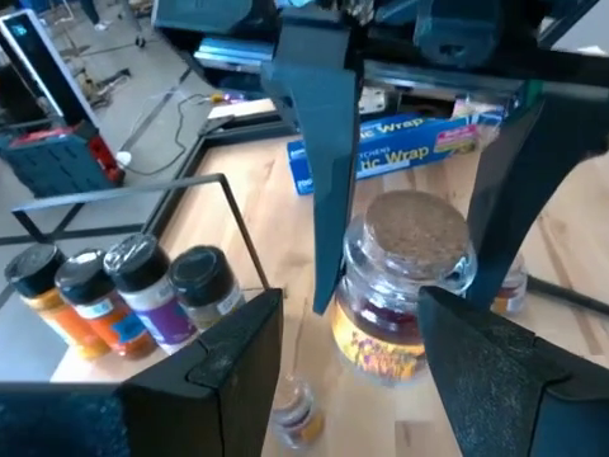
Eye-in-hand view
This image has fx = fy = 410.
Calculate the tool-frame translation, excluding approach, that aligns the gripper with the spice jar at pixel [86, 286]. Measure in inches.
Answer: left 7.3 inches / down 3.6 inches
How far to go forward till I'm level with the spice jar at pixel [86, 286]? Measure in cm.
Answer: about 18.2 centimetres
